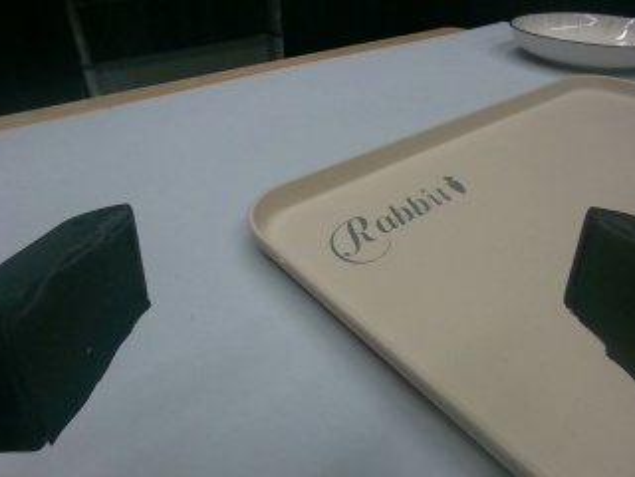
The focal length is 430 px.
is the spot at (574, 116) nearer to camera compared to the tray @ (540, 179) no
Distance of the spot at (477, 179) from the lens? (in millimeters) 262
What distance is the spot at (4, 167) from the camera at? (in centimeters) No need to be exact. 28
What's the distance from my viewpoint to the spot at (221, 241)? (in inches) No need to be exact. 9
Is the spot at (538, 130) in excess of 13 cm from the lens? yes
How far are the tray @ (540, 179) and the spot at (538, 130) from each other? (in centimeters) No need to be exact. 8
